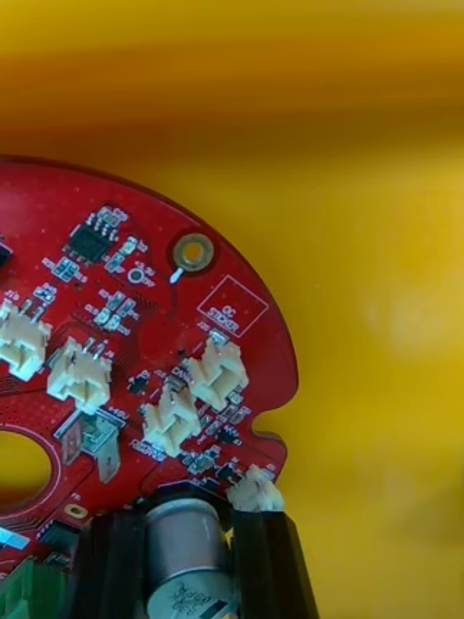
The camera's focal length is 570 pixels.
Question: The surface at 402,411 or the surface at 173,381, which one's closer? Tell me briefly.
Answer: That's the surface at 173,381.

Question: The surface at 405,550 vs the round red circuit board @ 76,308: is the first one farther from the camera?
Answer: yes

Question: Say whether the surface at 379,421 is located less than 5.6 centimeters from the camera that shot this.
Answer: no

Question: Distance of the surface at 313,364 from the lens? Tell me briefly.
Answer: About 11.0 centimeters.

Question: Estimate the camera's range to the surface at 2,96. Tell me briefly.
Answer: Estimated at 8.4 centimeters.

